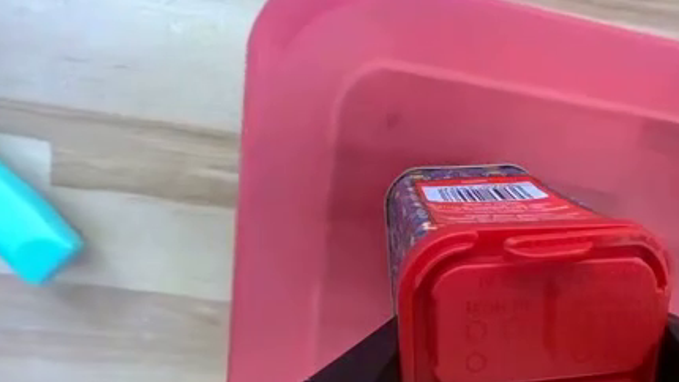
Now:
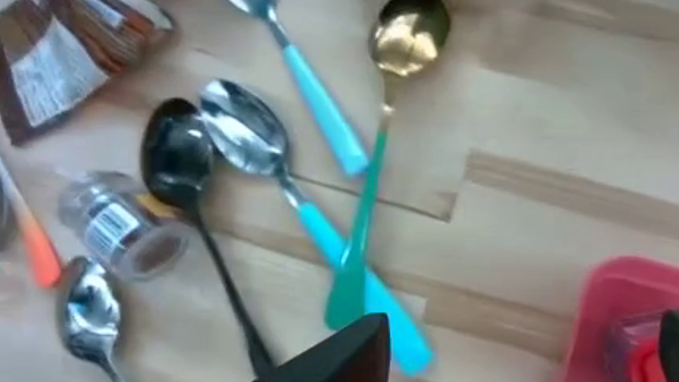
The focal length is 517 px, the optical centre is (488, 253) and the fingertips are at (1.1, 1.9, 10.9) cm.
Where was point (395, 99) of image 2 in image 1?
out of view
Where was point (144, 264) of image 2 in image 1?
out of view
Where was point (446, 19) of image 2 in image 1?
out of view
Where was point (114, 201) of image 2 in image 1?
out of view
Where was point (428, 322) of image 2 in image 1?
[67, 186]
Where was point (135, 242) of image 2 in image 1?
out of view
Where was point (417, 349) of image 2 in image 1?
[42, 237]
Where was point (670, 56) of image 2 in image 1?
out of view
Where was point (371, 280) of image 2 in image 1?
out of view
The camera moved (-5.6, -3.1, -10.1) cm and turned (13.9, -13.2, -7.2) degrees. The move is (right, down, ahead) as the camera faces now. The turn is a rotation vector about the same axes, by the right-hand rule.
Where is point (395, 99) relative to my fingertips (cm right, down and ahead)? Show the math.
In image 1: out of view, so can't triangulate
Depth by eye: about 28.8 cm
Right of the camera = (x - centre x) * depth / focal length = (395 - 488) * 28.8 / 517 = -5.2 cm
Down from the camera = (y - centre y) * depth / focal length = (99 - 253) * 28.8 / 517 = -8.6 cm
Offset = (right, down, depth) - fingertips = (-5.2, -8.6, 28.8) - (1.1, 1.9, 10.9) = (-6.3, -10.5, 17.9) cm
Between the fingers? no
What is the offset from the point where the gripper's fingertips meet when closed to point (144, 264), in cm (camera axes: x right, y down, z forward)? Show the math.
In image 1: out of view, so can't triangulate
Depth by eye: about 27.7 cm
Right of the camera: about -18.6 cm
Down from the camera: about 0.6 cm
Offset = (right, down, depth) - fingertips = (-18.6, 0.6, 27.7) - (1.1, 1.9, 10.9) = (-19.7, -1.3, 16.8) cm
Between the fingers? no
